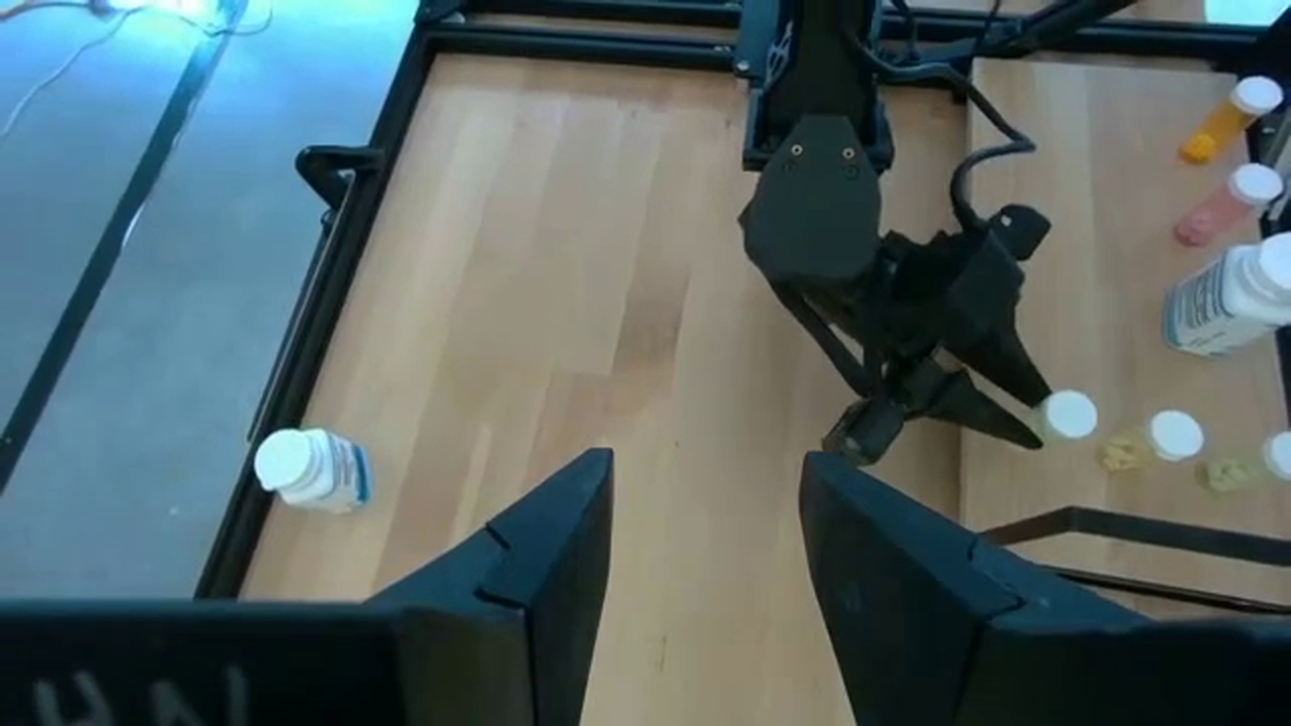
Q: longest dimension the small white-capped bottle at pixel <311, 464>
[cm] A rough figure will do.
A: approx. 8 cm
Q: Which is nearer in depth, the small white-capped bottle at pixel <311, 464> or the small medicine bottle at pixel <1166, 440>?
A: the small medicine bottle
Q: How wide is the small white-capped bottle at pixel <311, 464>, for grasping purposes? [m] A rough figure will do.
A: approx. 0.05 m
